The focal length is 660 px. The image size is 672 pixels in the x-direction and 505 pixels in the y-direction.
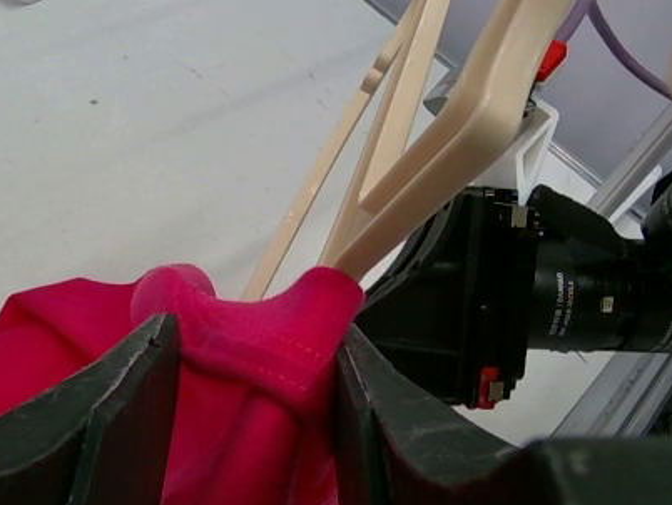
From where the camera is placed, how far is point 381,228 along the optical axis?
0.124 metres

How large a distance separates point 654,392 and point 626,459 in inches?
24.87

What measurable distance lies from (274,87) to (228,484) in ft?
1.996

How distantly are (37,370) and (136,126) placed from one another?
270 mm

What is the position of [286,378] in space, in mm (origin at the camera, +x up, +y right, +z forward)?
(-24, -9, 122)

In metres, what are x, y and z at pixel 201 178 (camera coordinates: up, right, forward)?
(0.067, -0.121, 0.582)

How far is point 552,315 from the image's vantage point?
309 millimetres

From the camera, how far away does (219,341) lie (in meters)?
0.130

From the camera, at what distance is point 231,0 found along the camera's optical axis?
74.8 cm

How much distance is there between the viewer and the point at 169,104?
62.1 cm

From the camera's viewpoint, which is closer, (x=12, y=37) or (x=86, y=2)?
(x=12, y=37)

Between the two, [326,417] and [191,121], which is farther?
[191,121]

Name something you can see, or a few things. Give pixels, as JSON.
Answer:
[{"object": "hanger", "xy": [490, 72]}]

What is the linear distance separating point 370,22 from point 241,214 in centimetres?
36.2

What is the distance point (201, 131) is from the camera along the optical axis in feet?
2.018

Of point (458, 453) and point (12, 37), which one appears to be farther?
point (12, 37)

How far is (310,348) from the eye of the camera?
12.5cm

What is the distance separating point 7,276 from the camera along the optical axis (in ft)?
1.536
